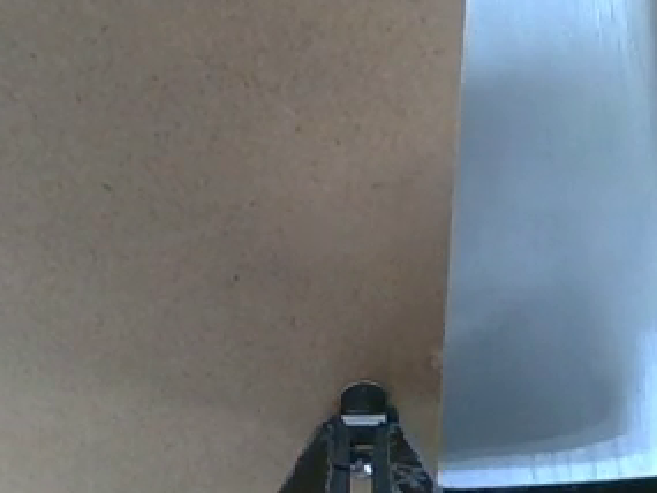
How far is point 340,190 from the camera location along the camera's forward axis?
0.417ft

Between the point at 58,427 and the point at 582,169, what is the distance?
0.336 feet

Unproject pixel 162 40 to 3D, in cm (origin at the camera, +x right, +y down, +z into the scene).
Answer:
(-2.0, -2.5, 11.6)

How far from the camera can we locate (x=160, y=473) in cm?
16.4

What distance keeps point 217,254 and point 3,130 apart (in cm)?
3.3

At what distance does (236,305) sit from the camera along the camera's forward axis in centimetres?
14.0

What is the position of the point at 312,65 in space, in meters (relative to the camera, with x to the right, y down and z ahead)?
(-0.002, -0.022, 0.117)

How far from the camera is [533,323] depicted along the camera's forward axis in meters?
0.18

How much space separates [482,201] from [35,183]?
77mm

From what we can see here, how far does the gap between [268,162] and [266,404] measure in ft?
0.15

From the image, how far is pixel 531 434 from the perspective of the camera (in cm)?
20.1

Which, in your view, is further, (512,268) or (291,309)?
(512,268)

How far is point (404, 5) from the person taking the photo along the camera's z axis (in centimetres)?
11.2

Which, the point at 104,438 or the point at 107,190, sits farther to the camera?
the point at 104,438

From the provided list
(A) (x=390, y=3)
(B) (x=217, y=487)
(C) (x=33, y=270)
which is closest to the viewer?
(A) (x=390, y=3)

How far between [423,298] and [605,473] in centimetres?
9.9

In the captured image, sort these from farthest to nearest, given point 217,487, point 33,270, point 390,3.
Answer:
point 217,487, point 33,270, point 390,3

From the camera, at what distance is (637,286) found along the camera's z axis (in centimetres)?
17.8

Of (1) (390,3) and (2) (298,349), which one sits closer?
(1) (390,3)

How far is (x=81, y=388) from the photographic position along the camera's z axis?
153 millimetres

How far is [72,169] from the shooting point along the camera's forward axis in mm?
127

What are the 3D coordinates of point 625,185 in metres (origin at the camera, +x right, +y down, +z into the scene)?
(0.054, -0.011, 0.165)
